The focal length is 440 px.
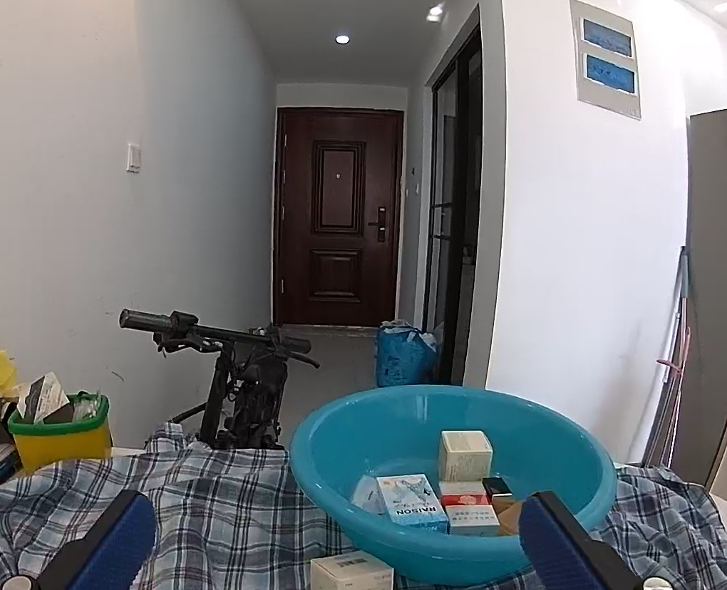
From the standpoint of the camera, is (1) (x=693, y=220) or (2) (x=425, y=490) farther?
(1) (x=693, y=220)

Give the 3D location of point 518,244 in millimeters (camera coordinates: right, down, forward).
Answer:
(584, -203, 1587)

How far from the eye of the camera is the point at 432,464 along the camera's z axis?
0.550 meters

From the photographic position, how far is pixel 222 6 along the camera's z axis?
1906mm

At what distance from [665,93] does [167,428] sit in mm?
2198

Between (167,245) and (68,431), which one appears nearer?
(68,431)

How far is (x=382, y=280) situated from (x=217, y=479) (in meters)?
3.933

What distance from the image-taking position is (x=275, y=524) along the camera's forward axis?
420 mm

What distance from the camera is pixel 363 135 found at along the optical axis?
411.0 cm

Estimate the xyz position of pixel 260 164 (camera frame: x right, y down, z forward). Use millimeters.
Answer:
(-816, -1080, 3406)

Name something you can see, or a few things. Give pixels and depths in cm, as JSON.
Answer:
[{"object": "cream square box", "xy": [351, 576], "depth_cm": 28.1}, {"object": "yellow-green bin", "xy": [59, 432], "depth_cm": 41.4}, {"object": "plaid cloth", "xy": [211, 528], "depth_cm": 37.8}]

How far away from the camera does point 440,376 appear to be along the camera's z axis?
2.809 m

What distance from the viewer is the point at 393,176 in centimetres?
418.2

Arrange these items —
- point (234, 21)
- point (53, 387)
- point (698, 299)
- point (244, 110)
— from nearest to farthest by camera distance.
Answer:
point (53, 387) → point (698, 299) → point (234, 21) → point (244, 110)

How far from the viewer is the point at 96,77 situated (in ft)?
3.056

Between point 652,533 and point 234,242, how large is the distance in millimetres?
2682

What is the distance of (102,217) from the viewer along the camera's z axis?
1.081 metres

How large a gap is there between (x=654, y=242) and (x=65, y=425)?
80.36 inches
